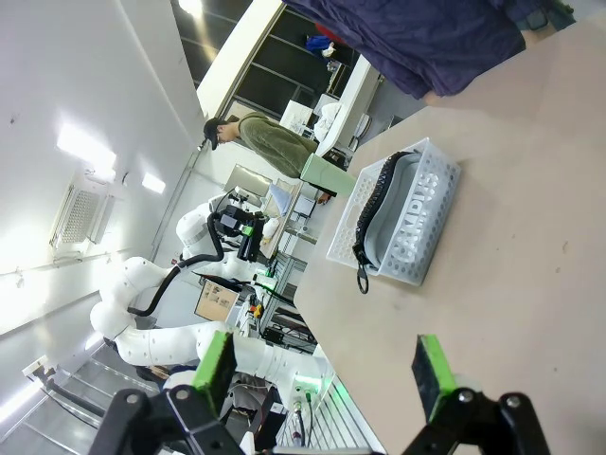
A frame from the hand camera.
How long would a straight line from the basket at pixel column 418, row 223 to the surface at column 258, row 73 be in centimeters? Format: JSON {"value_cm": 569.2}
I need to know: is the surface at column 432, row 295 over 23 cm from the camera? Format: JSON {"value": true}
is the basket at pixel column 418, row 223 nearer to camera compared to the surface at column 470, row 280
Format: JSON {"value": false}
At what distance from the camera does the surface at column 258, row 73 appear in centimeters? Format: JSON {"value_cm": 537.9}
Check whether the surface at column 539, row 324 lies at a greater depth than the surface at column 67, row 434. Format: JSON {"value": false}
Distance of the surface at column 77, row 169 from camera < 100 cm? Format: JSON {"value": false}
